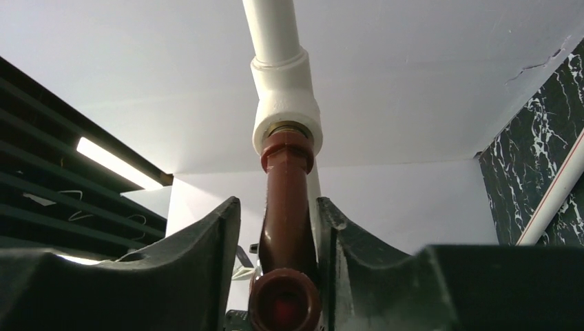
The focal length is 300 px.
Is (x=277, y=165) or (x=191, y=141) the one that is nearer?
(x=277, y=165)

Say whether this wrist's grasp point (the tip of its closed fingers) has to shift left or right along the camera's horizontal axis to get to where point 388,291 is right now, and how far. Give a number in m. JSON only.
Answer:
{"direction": "right", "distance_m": 0.023}

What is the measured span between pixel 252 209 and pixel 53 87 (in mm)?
578

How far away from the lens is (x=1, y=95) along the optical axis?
61.95 inches

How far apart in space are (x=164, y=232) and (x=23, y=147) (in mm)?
1416

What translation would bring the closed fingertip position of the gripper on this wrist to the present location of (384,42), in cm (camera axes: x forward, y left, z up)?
(33.6, -15.8, 22.3)

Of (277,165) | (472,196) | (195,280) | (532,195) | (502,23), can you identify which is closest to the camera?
(195,280)

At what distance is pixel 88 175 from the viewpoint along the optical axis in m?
2.08

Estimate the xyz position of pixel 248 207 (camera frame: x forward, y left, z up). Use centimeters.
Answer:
(94.3, 14.0, -12.2)

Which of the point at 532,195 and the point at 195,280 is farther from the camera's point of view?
the point at 532,195

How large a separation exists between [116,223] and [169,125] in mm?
1991

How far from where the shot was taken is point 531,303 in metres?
0.03

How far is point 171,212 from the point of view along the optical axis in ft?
3.29

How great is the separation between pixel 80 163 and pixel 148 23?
197.4 centimetres

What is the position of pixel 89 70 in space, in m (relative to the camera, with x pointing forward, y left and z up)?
(0.584, 0.403, 0.193)

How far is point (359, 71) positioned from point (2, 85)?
1.98 m

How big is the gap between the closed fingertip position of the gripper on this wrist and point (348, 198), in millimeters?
760

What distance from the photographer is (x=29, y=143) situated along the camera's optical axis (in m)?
1.73

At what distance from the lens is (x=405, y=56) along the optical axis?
508mm

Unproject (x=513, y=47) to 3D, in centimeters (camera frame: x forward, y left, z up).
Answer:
(47.4, -35.5, 19.4)

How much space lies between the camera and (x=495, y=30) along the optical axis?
447 mm

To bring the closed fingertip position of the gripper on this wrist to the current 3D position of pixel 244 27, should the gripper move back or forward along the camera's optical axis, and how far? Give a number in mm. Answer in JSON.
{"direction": "forward", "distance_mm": 325}

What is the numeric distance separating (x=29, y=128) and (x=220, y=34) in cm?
185.5

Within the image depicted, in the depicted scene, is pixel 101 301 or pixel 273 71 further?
pixel 273 71

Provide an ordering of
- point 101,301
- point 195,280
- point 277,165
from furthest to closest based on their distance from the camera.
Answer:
point 277,165, point 195,280, point 101,301

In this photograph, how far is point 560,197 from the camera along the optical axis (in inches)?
18.46

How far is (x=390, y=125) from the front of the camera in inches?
28.07
